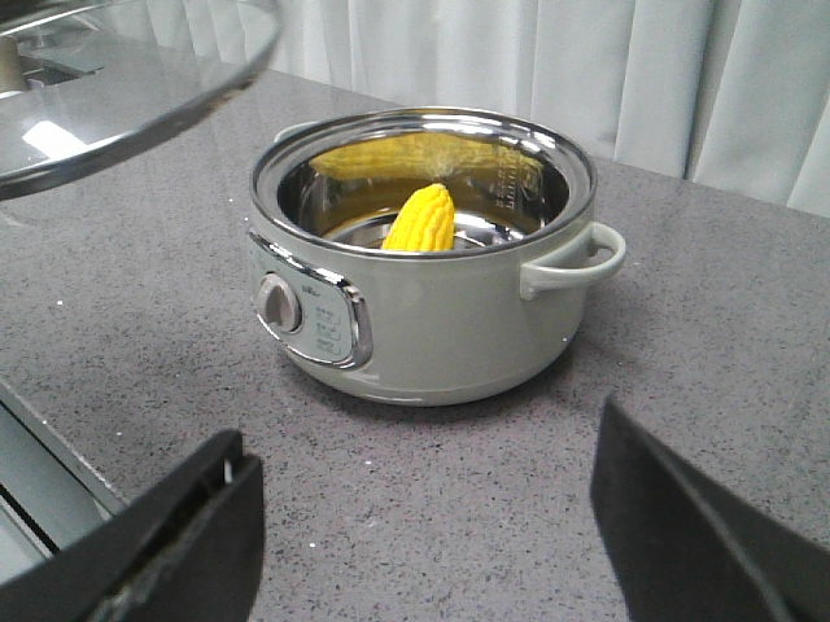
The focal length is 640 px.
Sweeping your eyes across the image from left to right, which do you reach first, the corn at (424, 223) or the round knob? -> the round knob
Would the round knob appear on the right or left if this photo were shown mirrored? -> right
